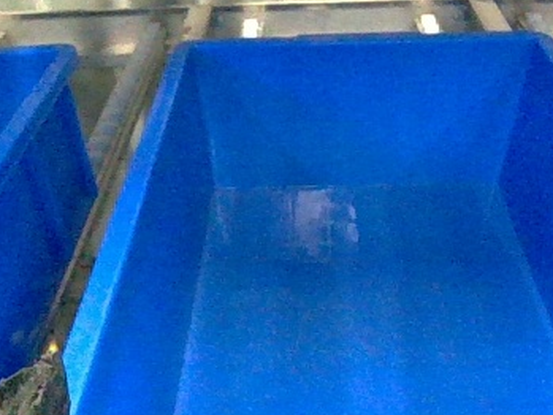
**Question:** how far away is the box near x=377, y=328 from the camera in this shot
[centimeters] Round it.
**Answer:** About 55 cm.

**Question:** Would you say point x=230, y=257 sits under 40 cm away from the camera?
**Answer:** No

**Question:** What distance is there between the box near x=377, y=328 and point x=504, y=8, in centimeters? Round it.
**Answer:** Roughly 75 cm in a straight line.

